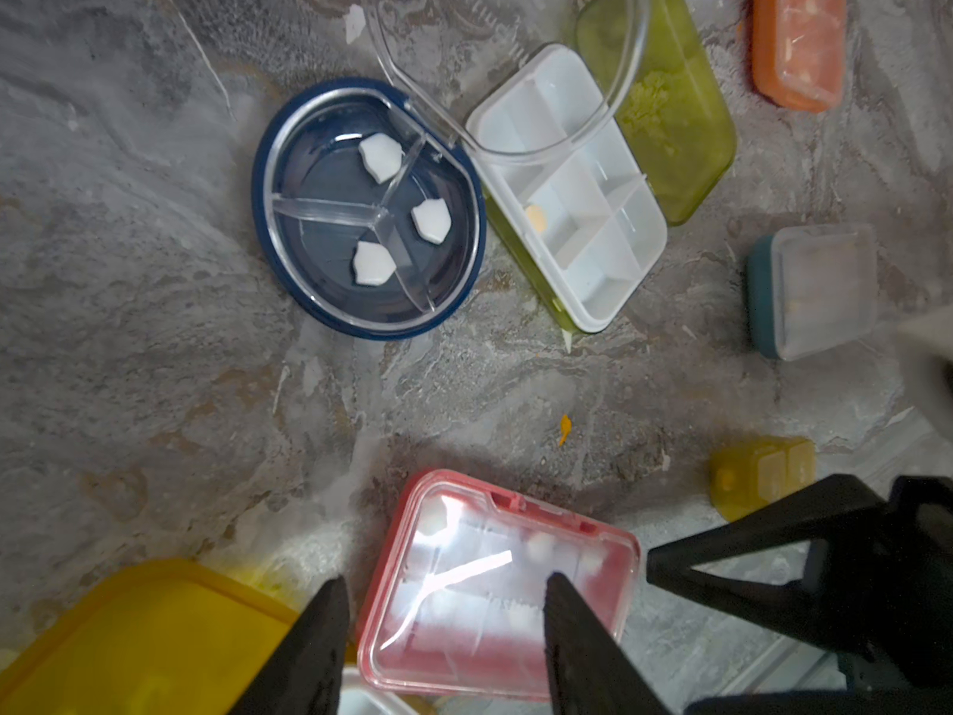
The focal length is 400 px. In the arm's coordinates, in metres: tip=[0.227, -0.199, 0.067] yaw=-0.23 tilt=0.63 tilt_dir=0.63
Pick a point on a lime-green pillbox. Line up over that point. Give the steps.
Lime-green pillbox: at (564, 186)
Going straight down, the gripper lands at: (388, 523)
Error right in the picture ≈ 0.067 m
Error up in the picture ≈ 0.115 m
Picture right, in the arm's axes = (cos(yaw), sin(yaw)) = (cos(-0.23), sin(-0.23)) = (0.974, -0.228)
Picture up, in the arm's axes = (-sin(yaw), cos(yaw)) = (0.228, 0.974)
Move = error right × picture right + error up × picture up = 0.067 × (0.974, -0.228) + 0.115 × (0.228, 0.974) = (0.091, 0.097) m
Target = tip + move = (0.227, -0.199) + (0.091, 0.097) = (0.318, -0.102) m
Distance to move = √(0.091² + 0.097²) = 0.133 m
Lined up before the move (within 0.02 m)? 0.133 ≥ 0.02, so no
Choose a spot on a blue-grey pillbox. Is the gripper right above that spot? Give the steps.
Blue-grey pillbox: at (811, 291)
Going straight down, the gripper lands at: (388, 523)
Error right in the picture ≈ 0.237 m
Error up in the picture ≈ 0.088 m
Picture right, in the arm's axes = (cos(yaw), sin(yaw)) = (cos(-0.23), sin(-0.23)) = (0.974, -0.228)
Picture up, in the arm's axes = (-sin(yaw), cos(yaw)) = (0.228, 0.974)
Move = error right × picture right + error up × picture up = 0.237 × (0.974, -0.228) + 0.088 × (0.228, 0.974) = (0.251, 0.032) m
Target = tip + move = (0.227, -0.199) + (0.251, 0.032) = (0.478, -0.167) m
Distance to move = √(0.251² + 0.032²) = 0.253 m
Lined up (within 0.02 m)? 0.253 ≥ 0.02, so no
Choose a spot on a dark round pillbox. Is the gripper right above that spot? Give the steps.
Dark round pillbox: at (368, 207)
Going straight down, the gripper lands at: (388, 523)
Error right in the picture ≈ -0.007 m
Error up in the picture ≈ 0.099 m
Picture right, in the arm's axes = (cos(yaw), sin(yaw)) = (cos(-0.23), sin(-0.23)) = (0.974, -0.228)
Picture up, in the arm's axes = (-sin(yaw), cos(yaw)) = (0.228, 0.974)
Move = error right × picture right + error up × picture up = -0.007 × (0.974, -0.228) + 0.099 × (0.228, 0.974) = (0.016, 0.098) m
Target = tip + move = (0.227, -0.199) + (0.016, 0.098) = (0.243, -0.101) m
Distance to move = √(0.016² + 0.098²) = 0.099 m
Lined up (within 0.02 m)? 0.099 ≥ 0.02, so no
